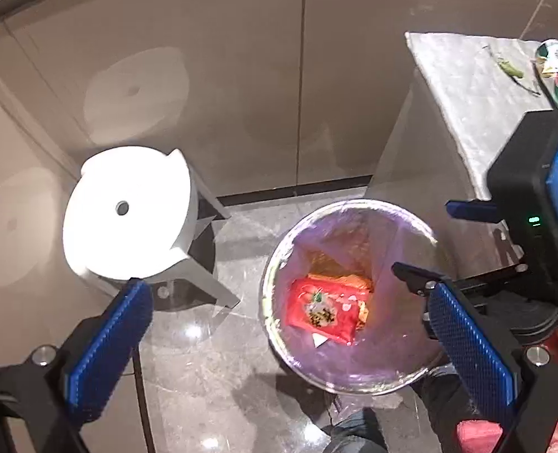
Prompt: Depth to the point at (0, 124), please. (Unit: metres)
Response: approx. 0.418 metres

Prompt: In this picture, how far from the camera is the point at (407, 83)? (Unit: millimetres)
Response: approx. 605 millimetres

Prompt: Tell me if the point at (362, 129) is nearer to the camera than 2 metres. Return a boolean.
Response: true

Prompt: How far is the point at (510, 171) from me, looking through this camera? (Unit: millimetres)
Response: approx. 127 millimetres

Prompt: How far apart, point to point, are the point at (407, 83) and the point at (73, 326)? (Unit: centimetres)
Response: approx. 84.6 centimetres

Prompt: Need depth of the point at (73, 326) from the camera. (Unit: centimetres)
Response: approx. 60.4 centimetres

